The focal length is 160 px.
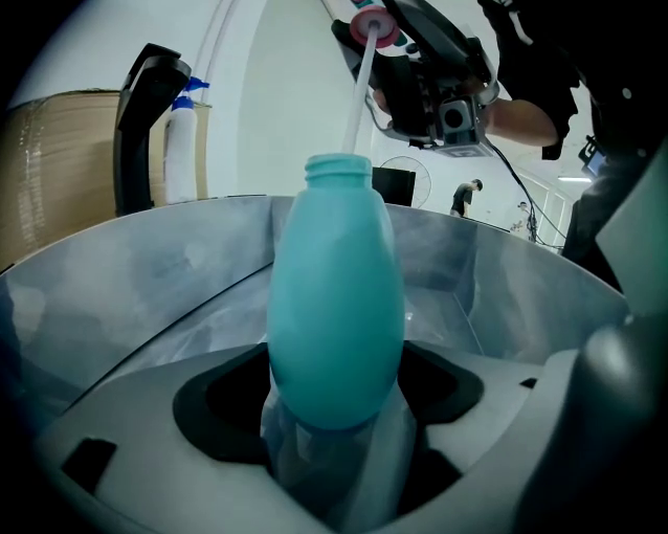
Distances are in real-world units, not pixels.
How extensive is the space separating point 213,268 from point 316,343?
0.653ft

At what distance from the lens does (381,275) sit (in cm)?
7.2

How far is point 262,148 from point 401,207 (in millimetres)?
682

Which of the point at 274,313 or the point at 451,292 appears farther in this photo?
the point at 451,292

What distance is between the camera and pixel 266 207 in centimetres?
25.9

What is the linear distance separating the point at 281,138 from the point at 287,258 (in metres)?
0.874

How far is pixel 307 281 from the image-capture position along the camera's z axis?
0.227 ft

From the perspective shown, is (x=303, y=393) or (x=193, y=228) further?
(x=193, y=228)

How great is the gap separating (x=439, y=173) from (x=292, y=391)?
1619mm

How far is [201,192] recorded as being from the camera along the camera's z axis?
240mm

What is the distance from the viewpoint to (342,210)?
6.8 centimetres

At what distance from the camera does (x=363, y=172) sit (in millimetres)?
72

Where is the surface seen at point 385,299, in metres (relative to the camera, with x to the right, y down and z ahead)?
(0.025, 0.016, 0.073)

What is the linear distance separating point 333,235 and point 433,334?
17.6cm

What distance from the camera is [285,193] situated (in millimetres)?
792

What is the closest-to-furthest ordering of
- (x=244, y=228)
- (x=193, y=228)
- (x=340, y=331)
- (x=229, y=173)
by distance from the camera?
1. (x=340, y=331)
2. (x=193, y=228)
3. (x=244, y=228)
4. (x=229, y=173)

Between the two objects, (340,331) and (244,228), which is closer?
(340,331)

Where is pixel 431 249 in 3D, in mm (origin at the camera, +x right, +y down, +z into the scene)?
(152, -27, 222)

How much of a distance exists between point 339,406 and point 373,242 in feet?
0.318

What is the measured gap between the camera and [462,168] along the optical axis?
988 millimetres

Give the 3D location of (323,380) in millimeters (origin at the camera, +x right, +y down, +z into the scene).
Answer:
(-6, 60, 73)

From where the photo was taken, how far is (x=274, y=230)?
29.1 cm

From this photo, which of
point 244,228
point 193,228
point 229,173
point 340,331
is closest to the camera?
point 340,331
